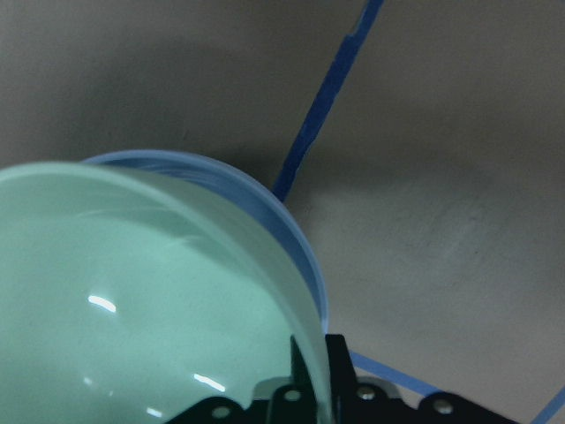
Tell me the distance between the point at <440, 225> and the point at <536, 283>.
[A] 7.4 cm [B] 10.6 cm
A

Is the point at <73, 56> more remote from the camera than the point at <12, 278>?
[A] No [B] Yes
B

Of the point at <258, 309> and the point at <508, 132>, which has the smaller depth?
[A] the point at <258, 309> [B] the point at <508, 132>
A

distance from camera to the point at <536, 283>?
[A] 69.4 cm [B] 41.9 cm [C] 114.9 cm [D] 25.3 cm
D

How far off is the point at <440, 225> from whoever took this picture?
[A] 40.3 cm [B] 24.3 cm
B

